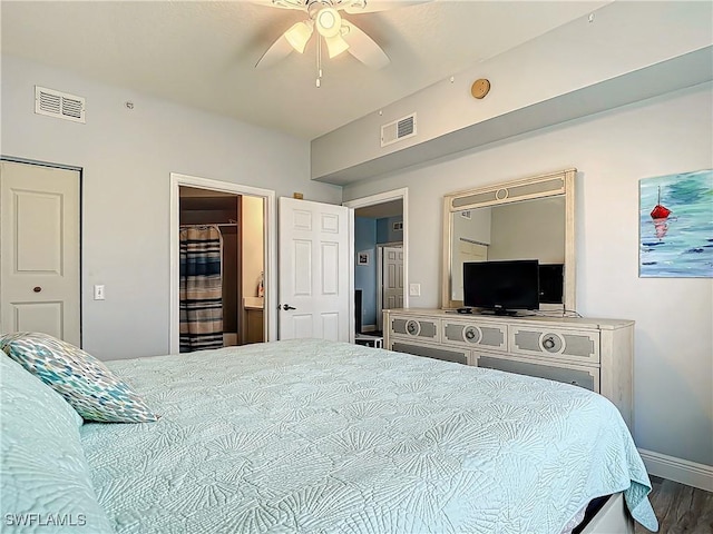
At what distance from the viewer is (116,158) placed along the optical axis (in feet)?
10.5

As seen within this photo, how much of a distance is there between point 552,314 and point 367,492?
252 cm

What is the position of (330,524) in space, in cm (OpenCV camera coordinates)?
(-4, 44, 70)

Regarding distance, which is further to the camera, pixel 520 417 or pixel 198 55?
pixel 198 55

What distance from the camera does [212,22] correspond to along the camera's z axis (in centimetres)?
240

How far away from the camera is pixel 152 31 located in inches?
97.8

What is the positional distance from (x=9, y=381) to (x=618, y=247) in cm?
303

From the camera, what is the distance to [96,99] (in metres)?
3.10

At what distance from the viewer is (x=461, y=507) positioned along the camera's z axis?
82 cm

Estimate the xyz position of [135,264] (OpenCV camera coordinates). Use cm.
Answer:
(-177, -2, 327)

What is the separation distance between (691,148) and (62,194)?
414 cm

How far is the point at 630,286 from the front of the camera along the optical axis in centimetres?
261

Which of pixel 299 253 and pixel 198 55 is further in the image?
pixel 299 253

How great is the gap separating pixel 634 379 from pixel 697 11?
6.68 feet

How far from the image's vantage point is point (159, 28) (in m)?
2.45

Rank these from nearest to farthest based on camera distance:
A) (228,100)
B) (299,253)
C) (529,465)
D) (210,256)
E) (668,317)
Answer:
1. (529,465)
2. (668,317)
3. (228,100)
4. (299,253)
5. (210,256)

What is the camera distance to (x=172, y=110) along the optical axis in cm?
348

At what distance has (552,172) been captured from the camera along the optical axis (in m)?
2.96

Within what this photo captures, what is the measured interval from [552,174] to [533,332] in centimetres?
117

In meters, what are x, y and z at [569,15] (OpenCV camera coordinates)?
(1.23, -1.45, 2.36)

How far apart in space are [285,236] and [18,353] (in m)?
3.05

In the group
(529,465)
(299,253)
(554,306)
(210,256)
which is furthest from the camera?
(210,256)

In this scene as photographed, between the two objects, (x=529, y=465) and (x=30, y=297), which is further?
(x=30, y=297)
